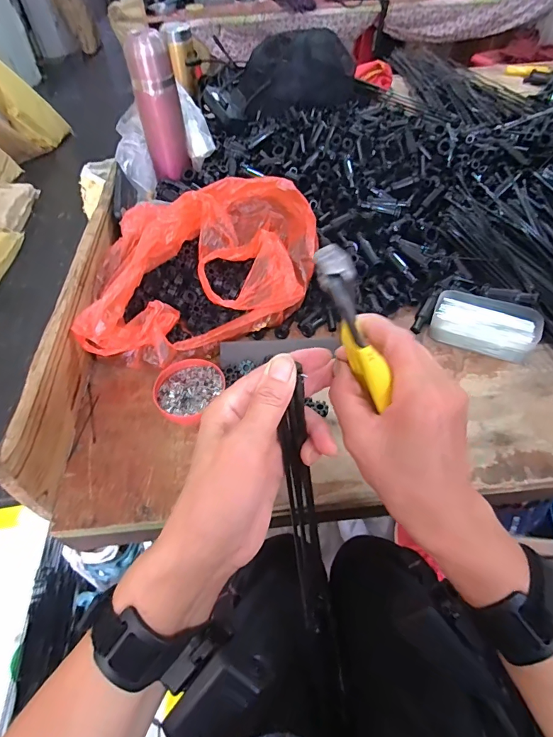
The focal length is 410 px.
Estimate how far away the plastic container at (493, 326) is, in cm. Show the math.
Opposite edges: (432, 313), (540, 340)
Real span ≈ 13.7 cm
Span in pixels = √((540 - 432)² + (340 - 313)²) = 111 px
Depth = focal length · real span / span in pixels = 410 · 13.7 / 111 = 50.6 cm
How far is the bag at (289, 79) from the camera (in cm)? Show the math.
Opposite edges: (239, 78), (353, 78)
Real span ≈ 21.4 cm
Span in pixels = 353 - 239 = 114 px
Depth = focal length · real span / span in pixels = 410 · 21.4 / 114 = 77.0 cm
